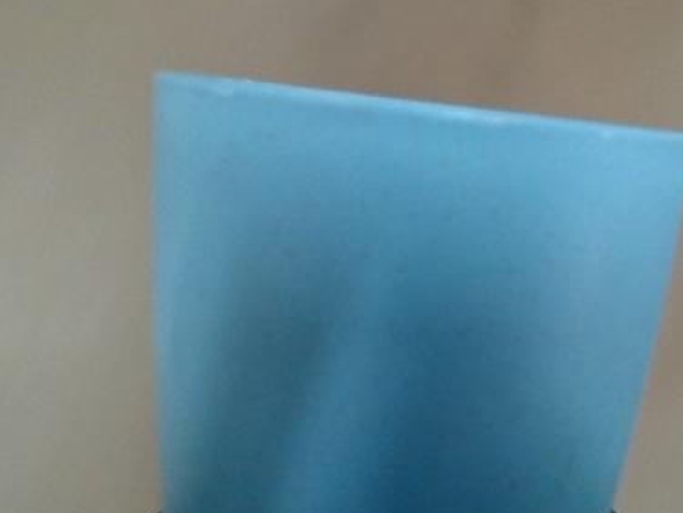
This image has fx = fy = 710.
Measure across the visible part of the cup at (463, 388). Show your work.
Physical size ≈ 6.3 cm
Edge pixels: (157, 352), (637, 409)
Apparent size = sqrt((637 - 157)^2 + (409 - 352)^2) = 483 px
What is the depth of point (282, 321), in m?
0.079
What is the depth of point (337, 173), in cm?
7.3
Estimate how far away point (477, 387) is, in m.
0.081
